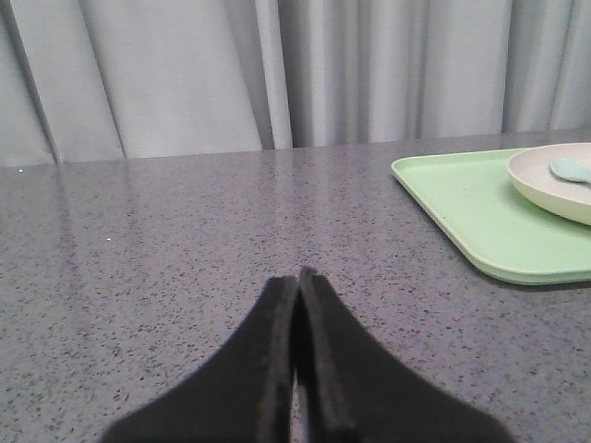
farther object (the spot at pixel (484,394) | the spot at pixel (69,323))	the spot at pixel (69,323)
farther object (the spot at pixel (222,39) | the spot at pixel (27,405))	the spot at pixel (222,39)
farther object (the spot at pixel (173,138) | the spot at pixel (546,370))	the spot at pixel (173,138)
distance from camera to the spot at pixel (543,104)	64.7 centimeters
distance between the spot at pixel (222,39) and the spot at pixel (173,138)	15.4 centimeters
